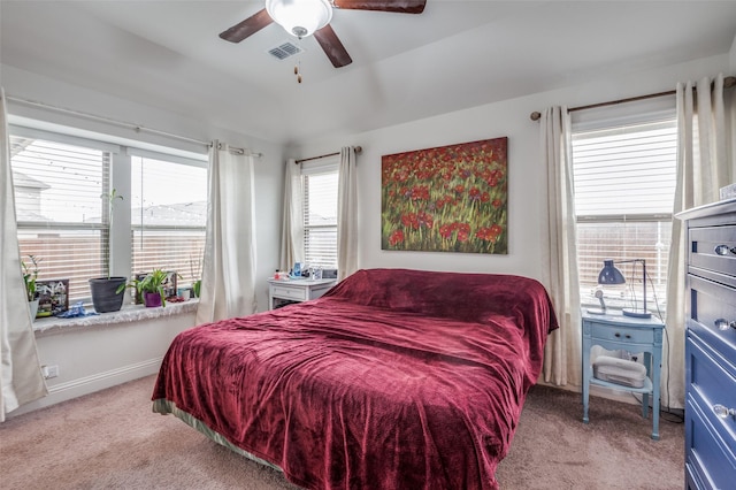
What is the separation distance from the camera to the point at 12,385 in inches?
90.7

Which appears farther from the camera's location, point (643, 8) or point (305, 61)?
point (305, 61)

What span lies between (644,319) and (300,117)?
138 inches

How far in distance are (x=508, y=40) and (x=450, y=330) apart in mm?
2043

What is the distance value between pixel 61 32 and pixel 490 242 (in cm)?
346

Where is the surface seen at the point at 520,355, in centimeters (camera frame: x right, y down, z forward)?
(81, 59, 181)

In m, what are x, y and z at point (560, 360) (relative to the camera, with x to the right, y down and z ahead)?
(1.48, 0.89, 2.62)

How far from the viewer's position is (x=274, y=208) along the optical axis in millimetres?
4320

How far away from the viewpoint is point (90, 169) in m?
3.01

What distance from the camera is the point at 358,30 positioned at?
91.5 inches

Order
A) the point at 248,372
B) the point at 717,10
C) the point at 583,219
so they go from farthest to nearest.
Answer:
the point at 583,219 → the point at 717,10 → the point at 248,372

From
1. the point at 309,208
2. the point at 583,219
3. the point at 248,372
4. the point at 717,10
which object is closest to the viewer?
the point at 248,372

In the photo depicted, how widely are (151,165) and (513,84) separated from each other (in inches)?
135

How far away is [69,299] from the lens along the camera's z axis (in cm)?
292

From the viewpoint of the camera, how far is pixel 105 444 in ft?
6.75

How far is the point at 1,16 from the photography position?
2053mm

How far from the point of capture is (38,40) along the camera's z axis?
7.33 feet

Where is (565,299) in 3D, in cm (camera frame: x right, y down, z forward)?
(152, 42, 264)

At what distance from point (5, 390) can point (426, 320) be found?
9.30 ft

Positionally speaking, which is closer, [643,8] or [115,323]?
[643,8]

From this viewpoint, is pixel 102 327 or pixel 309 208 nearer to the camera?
pixel 102 327

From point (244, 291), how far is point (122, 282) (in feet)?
3.81

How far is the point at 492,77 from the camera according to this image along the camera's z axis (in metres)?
2.75
